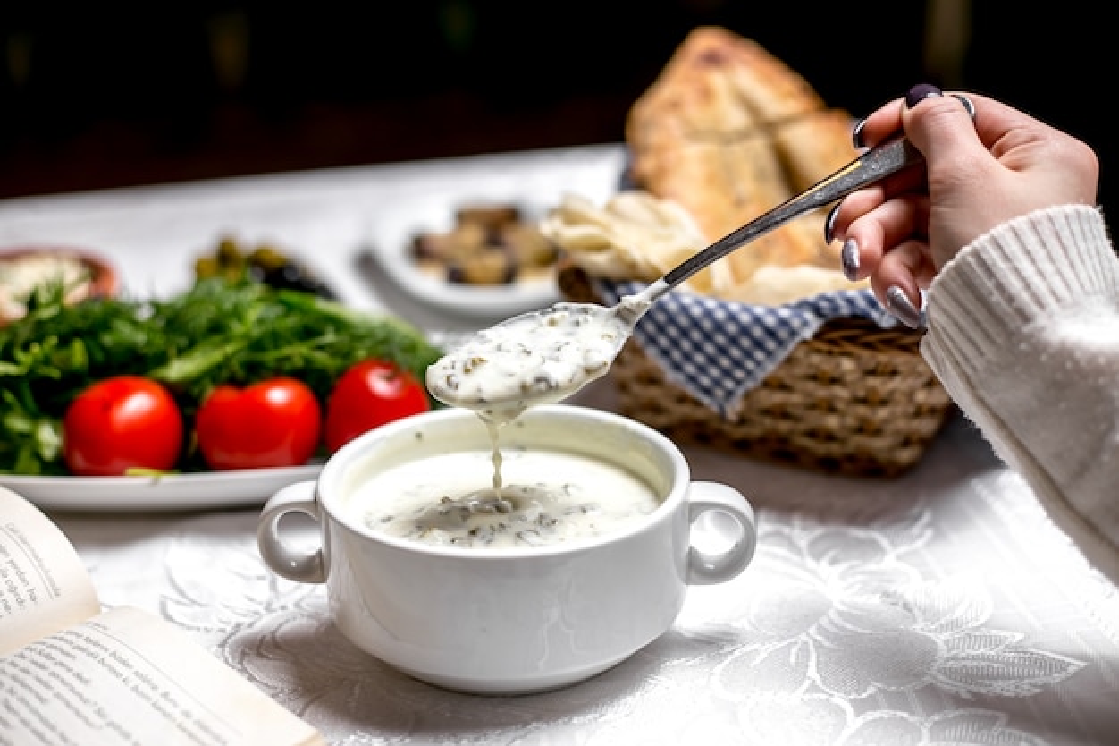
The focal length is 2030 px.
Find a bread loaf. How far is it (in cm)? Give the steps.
Location: (717, 178)
Edge pixels: (614, 278), (807, 84)
Apparent size = √((807 − 614)² + (278 − 84)²) = 274 px
True size ≈ 13.8 cm
Distance = focal length × true size / apparent size = 2030 × 13.8 / 274 = 102.2 cm
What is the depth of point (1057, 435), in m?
0.684
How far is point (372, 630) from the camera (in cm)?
71.4
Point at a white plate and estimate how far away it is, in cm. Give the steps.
Location: (437, 287)
Edge pixels: (372, 224), (549, 305)
Apparent size = √((549 − 372)² + (305 − 224)²) = 195 px
True size ≈ 10.3 cm
Distance = focal length × true size / apparent size = 2030 × 10.3 / 195 = 107.2 cm
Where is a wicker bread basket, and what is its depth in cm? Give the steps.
Location: (801, 398)
Edge pixels: (612, 376), (944, 415)
Apparent size = √((944 − 612)² + (415 − 376)²) = 334 px
True size ≈ 14.2 cm
Distance = focal length × true size / apparent size = 2030 × 14.2 / 334 = 86.3 cm
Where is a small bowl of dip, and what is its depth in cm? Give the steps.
Location: (508, 544)
Edge pixels: (261, 551), (755, 537)
Apparent size = √((755 − 261)² + (551 − 537)²) = 494 px
True size ≈ 17.6 cm
Distance = focal length × true size / apparent size = 2030 × 17.6 / 494 = 72.3 cm
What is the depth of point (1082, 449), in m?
0.679
